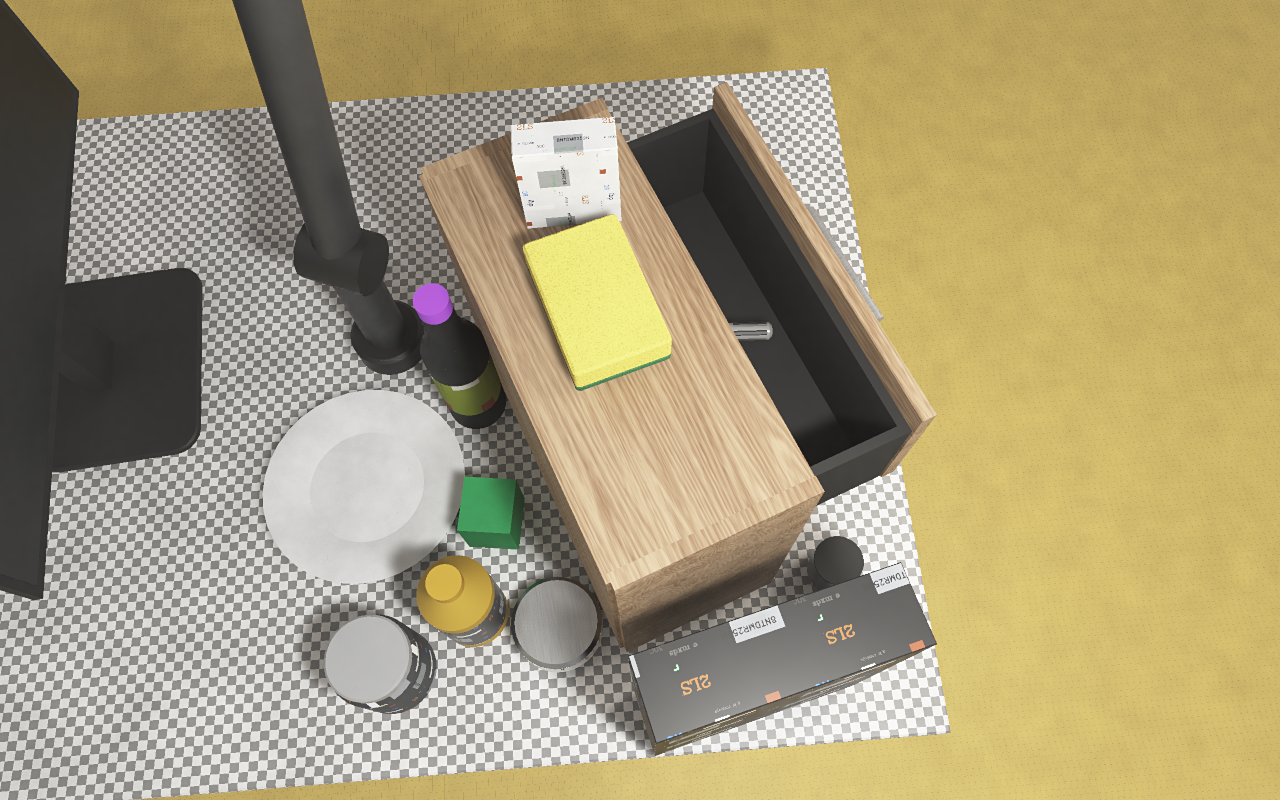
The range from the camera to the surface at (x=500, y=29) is one hundred ninety-nine centimetres.
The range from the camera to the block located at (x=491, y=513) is ninety centimetres.
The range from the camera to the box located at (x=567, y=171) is sixty-six centimetres.
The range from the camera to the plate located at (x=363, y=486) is ninety-seven centimetres.
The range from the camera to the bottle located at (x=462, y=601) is eighty centimetres.
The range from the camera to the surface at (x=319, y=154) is seventy-four centimetres.
